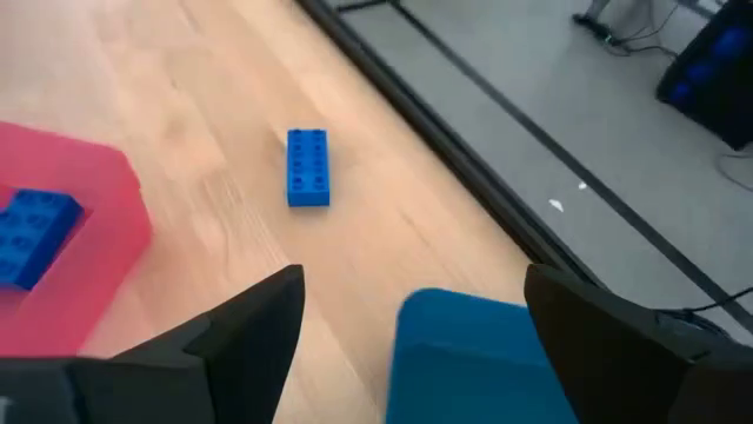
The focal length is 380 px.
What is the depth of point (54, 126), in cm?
30.3
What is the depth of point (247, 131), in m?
0.327
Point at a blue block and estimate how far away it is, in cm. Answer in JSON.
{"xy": [308, 167], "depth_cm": 28.9}
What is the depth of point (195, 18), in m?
0.403
